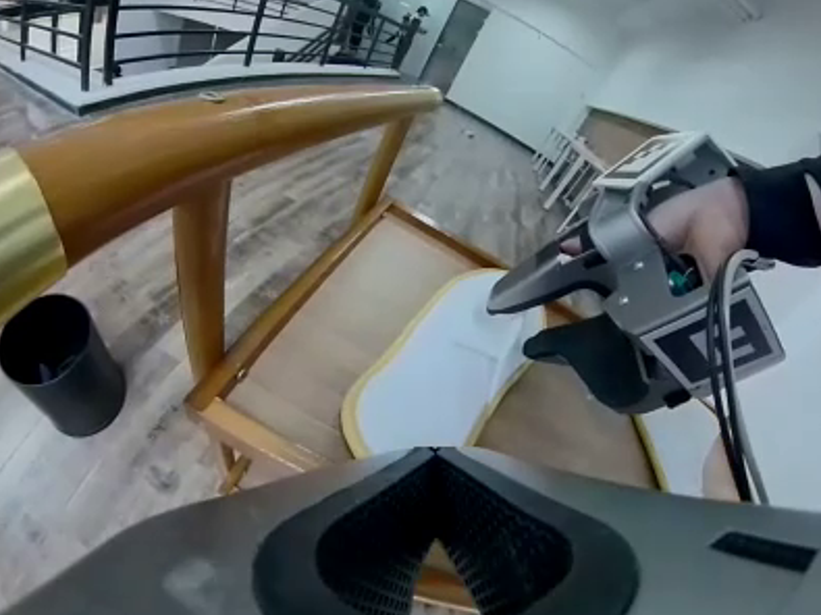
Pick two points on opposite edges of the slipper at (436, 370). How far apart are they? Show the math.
True span ≈ 8.6 cm
Endpoints: (399, 336), (488, 417)
Span in pixels = √((488 - 399)² + (417 - 336)²) = 120 px
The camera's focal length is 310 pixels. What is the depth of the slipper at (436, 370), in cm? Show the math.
Distance = focal length × true span / span in pixels = 310 × 8.6 / 120 = 22.2 cm
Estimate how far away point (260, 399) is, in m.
0.154
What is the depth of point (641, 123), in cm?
296.8
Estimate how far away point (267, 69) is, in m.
2.498
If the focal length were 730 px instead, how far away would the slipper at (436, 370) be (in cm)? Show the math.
Distance = focal length × true span / span in pixels = 730 × 8.6 / 120 = 52.3 cm
